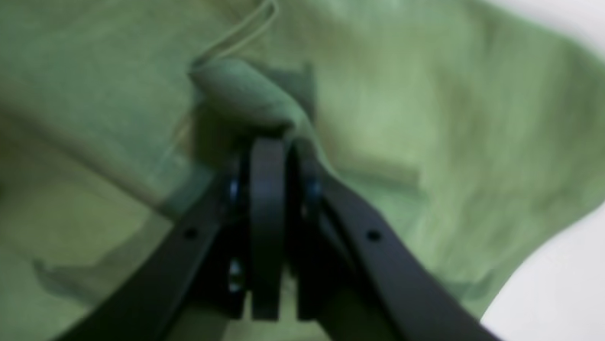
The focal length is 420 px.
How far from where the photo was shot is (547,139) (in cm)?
14.2

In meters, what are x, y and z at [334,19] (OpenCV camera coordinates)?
(0.009, -0.042, 0.122)

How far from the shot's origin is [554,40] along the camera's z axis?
5.59 inches

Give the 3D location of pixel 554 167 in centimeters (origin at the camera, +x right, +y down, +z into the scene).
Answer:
(8.4, -0.1, 14.6)

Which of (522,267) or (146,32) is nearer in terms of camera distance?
(146,32)

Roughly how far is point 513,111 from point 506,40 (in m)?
0.02

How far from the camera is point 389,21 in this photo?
12.6 cm

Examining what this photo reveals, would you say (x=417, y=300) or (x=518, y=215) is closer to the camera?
(x=417, y=300)

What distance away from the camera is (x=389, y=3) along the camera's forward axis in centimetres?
12.8

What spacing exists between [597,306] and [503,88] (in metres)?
0.13

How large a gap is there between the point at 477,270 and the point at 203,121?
0.11 metres

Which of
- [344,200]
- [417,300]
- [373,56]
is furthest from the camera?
[373,56]

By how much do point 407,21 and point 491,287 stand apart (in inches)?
4.20

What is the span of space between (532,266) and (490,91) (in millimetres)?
94

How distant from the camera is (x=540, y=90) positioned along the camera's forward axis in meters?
0.14

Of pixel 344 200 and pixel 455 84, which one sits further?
pixel 455 84

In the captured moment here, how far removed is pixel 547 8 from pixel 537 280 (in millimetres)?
114

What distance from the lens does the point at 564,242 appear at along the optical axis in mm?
182

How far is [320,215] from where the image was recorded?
0.09 meters

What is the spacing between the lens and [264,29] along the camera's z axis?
0.12 meters

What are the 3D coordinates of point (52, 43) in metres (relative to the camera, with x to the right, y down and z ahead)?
(-0.071, -0.036, 0.117)

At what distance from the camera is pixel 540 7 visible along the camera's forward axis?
5.70 inches

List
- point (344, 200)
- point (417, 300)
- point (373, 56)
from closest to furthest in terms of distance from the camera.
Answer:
point (417, 300) < point (344, 200) < point (373, 56)
